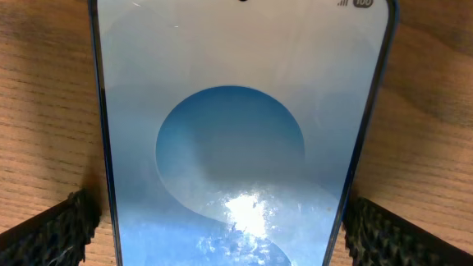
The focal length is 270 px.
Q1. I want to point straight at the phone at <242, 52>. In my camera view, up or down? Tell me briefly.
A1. Camera frame says up.

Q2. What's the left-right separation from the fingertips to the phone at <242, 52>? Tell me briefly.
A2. Just about 0.7cm right.

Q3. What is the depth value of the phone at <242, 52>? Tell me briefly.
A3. It's 6.8cm away.

